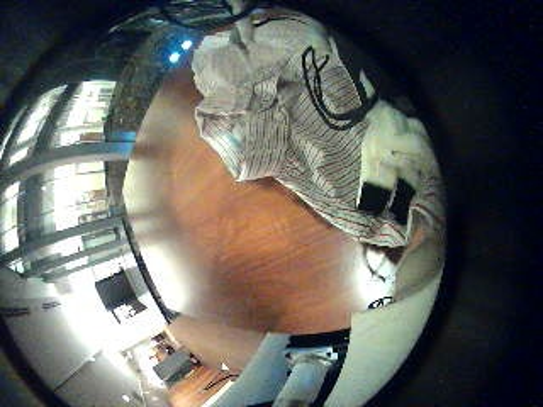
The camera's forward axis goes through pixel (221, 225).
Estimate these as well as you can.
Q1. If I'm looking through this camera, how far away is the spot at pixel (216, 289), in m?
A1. approximately 0.224m

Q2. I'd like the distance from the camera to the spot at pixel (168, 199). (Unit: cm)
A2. approximately 25.5cm

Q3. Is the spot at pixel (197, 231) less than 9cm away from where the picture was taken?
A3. no

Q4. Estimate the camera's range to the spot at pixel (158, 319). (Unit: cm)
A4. approximately 522.7cm

